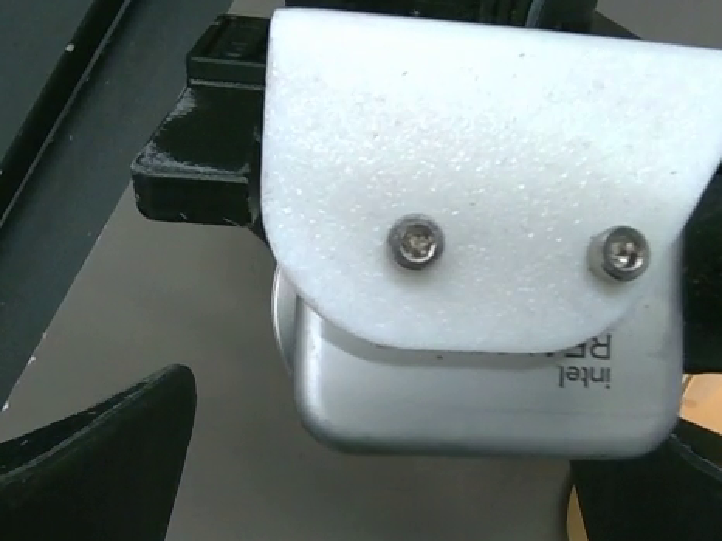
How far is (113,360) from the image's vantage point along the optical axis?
0.23m

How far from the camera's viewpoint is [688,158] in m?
0.06

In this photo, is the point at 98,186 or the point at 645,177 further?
the point at 98,186

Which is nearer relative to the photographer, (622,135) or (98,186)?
(622,135)

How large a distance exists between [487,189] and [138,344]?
0.20m

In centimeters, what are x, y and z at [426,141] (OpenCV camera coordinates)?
(0.7, -1.4, 6.6)

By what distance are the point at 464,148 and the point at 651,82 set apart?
2.0 centimetres

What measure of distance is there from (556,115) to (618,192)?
10 mm

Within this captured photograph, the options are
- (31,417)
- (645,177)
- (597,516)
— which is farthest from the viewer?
(31,417)

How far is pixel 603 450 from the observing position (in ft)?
0.23

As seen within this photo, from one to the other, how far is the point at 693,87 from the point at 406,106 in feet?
0.10

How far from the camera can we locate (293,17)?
7.1 centimetres

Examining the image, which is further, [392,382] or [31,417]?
[31,417]

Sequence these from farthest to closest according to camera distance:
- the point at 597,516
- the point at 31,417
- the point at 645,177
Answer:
the point at 31,417 > the point at 597,516 > the point at 645,177

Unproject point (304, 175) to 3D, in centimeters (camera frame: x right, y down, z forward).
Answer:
(-0.6, -1.1, 7.0)

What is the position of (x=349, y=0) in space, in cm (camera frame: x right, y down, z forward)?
(-0.2, -5.7, 13.1)

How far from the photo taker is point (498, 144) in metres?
0.06

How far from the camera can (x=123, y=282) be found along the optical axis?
0.753 ft

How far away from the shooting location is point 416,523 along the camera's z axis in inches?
9.22

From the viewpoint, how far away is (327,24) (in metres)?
0.07

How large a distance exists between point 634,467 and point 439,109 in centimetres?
7.4

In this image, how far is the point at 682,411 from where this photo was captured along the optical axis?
0.768ft

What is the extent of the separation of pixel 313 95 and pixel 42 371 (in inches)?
7.94
